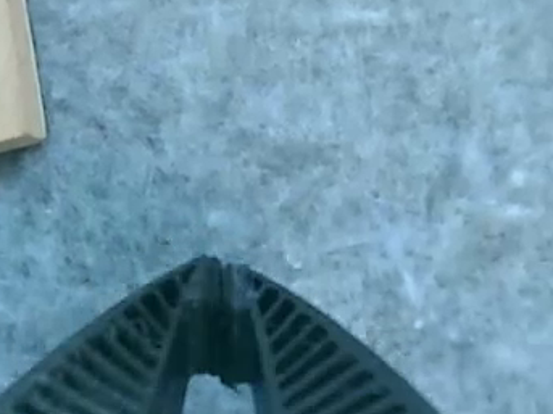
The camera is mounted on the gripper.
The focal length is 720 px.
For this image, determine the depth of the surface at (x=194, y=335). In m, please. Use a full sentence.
The camera sees the surface at (x=194, y=335) at a depth of 0.116 m.
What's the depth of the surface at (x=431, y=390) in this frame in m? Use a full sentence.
The estimated depth of the surface at (x=431, y=390) from the camera is 0.133 m.
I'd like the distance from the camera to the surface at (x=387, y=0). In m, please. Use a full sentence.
The camera sees the surface at (x=387, y=0) at a depth of 0.138 m.
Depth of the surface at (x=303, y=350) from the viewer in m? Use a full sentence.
The surface at (x=303, y=350) appears at a camera distance of 0.105 m.
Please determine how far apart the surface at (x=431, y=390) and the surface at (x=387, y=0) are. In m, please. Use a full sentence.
Taking depth into account, the surface at (x=431, y=390) and the surface at (x=387, y=0) are 0.073 m apart.
